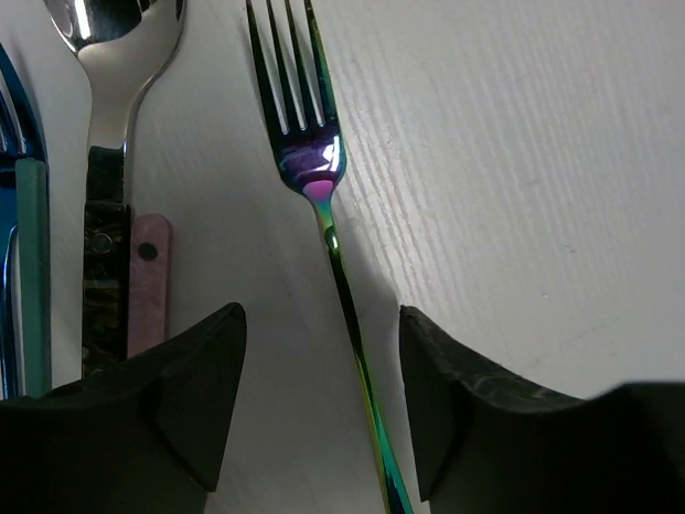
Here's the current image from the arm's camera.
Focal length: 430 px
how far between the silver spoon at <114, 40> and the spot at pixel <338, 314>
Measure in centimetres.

10.8 centimetres

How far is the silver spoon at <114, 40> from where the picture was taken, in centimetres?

11.7 centimetres

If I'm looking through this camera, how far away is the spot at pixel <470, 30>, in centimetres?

14.5 centimetres

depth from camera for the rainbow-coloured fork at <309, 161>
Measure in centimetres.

14.4 centimetres

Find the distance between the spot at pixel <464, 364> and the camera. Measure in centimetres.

9.1 centimetres

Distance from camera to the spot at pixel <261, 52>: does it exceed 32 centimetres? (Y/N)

N

